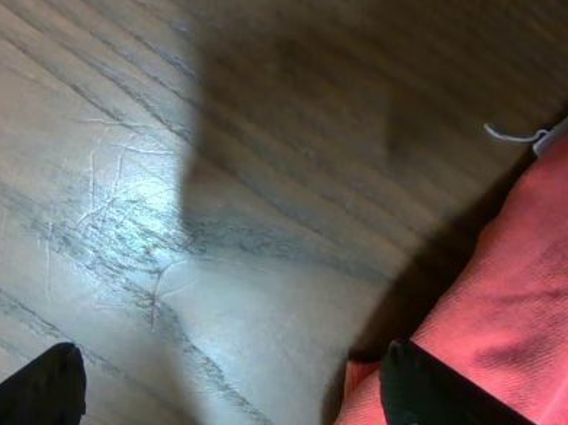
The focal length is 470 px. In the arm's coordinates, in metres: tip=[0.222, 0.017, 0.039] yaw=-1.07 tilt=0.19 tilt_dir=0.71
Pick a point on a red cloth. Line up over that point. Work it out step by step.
Red cloth: at (560, 319)
Going straight down, the gripper lands at: (236, 263)
Gap right in the image ≈ 0.097 m
Gap up in the image ≈ -0.013 m
Image right, in the arm's axes = (cos(yaw), sin(yaw)) = (cos(-1.07), sin(-1.07)) = (0.480, -0.877)
Image up, in the arm's axes = (-sin(yaw), cos(yaw)) = (0.877, 0.480)
Move = gap right × image right + gap up × image up = 0.097 × (0.480, -0.877) + (-0.013) × (0.877, 0.480) = (0.035, -0.091) m
Goal = tip + move = (0.222, 0.017) + (0.035, -0.091) = (0.257, -0.074) m
Length of the move = √(0.035² + (-0.091)²) = 0.097 m
Lined up before moving (within 0.02 m)? 0.097 ≥ 0.02, so no
